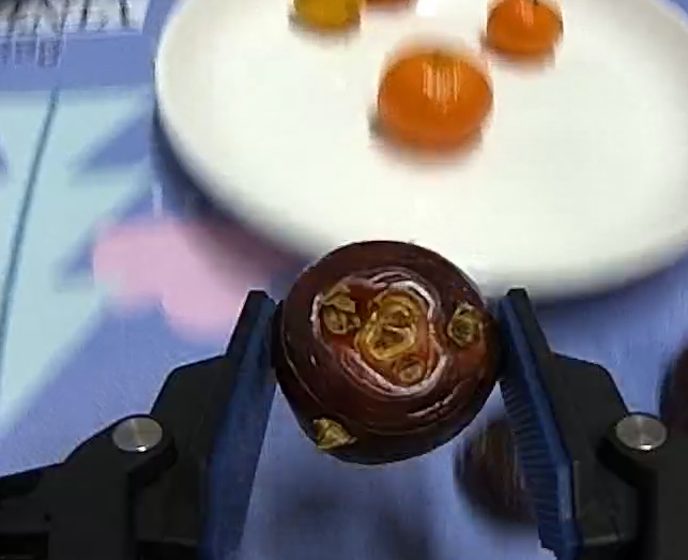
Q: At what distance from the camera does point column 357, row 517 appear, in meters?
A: approx. 0.180m
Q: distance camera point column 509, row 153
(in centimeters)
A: approx. 26.0cm
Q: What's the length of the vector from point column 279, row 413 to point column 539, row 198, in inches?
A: approx. 5.1in
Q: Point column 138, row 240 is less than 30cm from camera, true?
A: yes
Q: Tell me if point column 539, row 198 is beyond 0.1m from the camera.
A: yes
